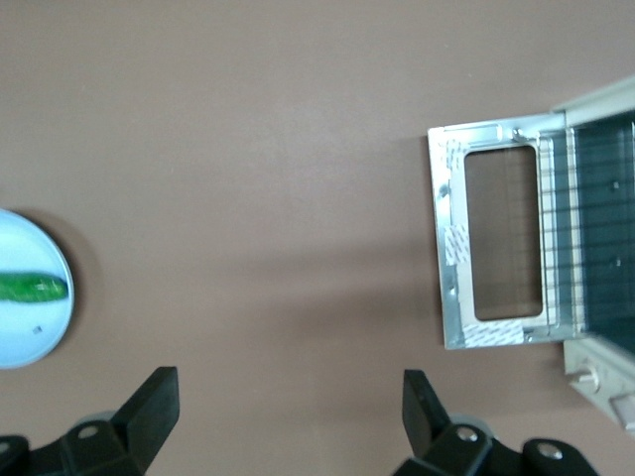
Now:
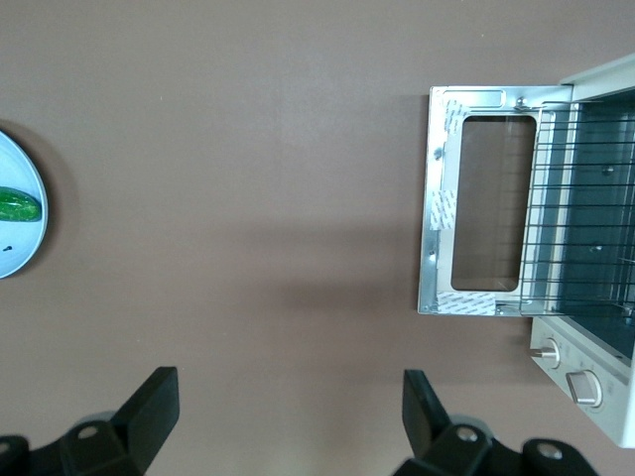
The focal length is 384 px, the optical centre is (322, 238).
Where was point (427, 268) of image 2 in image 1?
[448, 302]
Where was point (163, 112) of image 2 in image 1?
[175, 182]
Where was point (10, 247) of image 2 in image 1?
[39, 328]
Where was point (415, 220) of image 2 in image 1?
[430, 257]
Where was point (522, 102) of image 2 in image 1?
[518, 133]
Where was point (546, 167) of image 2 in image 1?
[551, 191]
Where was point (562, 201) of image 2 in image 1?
[573, 223]
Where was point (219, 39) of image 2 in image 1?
[222, 109]
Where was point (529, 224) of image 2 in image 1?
[544, 249]
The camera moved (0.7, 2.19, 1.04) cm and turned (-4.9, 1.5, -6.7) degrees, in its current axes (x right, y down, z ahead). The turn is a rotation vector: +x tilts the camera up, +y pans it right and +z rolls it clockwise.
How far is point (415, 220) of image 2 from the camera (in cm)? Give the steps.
Same point in image 1: (430, 257)
Lens distortion: small
With the camera's turn undone = (430, 257) rotated by (4.9, -1.5, 6.7) degrees = (418, 236)
Parallax in y = 236 - 220 = 16 px
Pixels from centre = 236 - 238 = -2 px
Depth = (focal length · move down - pixels from centre · move ahead) / parallax = (384 · 2.19 - (-2) · 1.04) / 16 = (840.96 - (-2.08)) / 16 = 843.04 / 16 = 52.7 cm
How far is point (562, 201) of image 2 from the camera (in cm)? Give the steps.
Same point in image 1: (573, 223)
Lens distortion: small
With the camera's turn undone = (573, 223) rotated by (4.9, -1.5, 6.7) degrees = (562, 219)
Parallax in y = 219 - 201 = 18 px
Pixels from centre = 219 - 238 = -19 px
Depth = (focal length · move down - pixels from centre · move ahead) / parallax = (384 · 2.19 - (-19) · 1.04) / 18 = (840.96 - (-19.76)) / 18 = 860.72 / 18 = 47.8 cm
